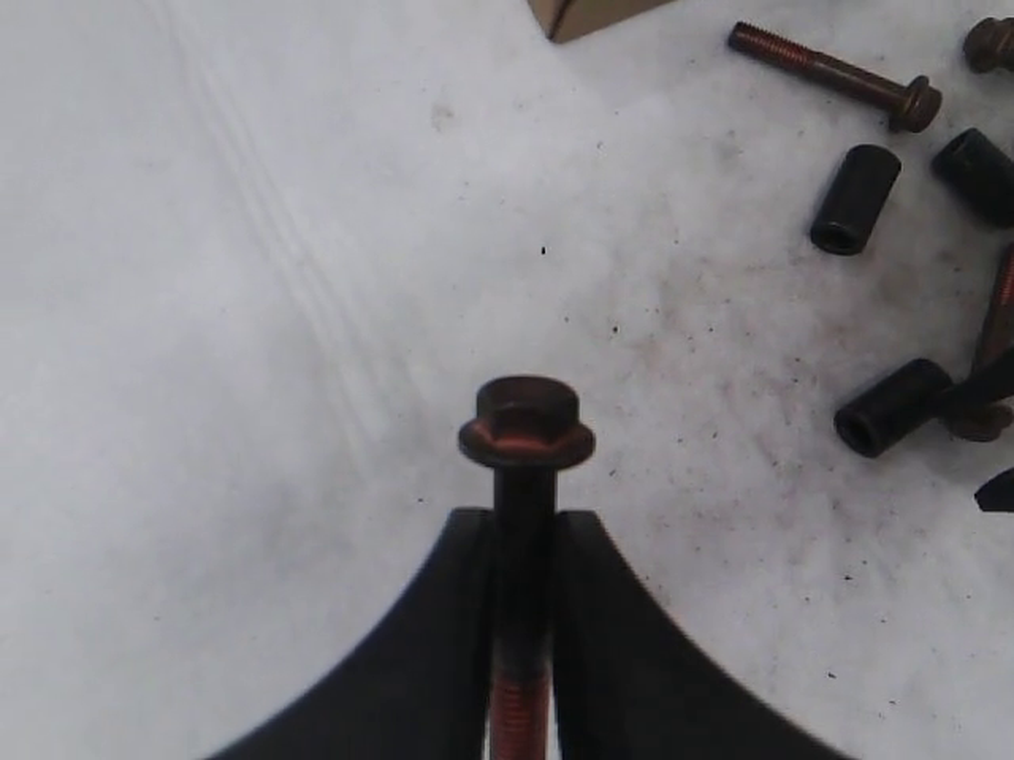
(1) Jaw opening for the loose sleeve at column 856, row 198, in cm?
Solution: 1.8
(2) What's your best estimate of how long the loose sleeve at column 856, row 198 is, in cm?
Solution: 3.7
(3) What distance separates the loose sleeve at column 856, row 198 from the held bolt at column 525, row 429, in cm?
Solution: 19.5
